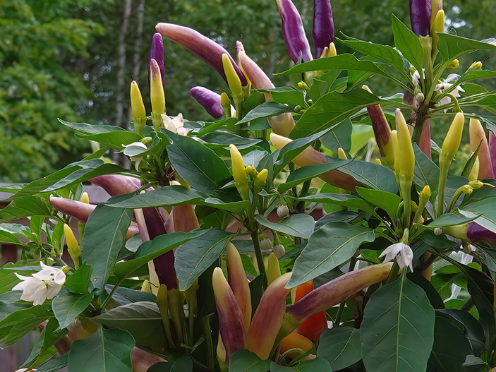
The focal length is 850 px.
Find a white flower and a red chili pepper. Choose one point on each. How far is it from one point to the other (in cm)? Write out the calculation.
White flower: pixel (41, 284), depth ≈ 38.1 cm
Red chili pepper: pixel (312, 320), depth ≈ 40.2 cm
Offset in the image plane ≈ 12.3 cm
Depth offset = 40.2 − 38.1 = 2.1 cm
Total distance = √(offset in the image plane² + depth offset²) = √(12.3² + 2.1²) = 12.5 cm
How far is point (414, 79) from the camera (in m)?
0.421
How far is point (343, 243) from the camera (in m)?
0.358
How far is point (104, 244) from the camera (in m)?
0.374
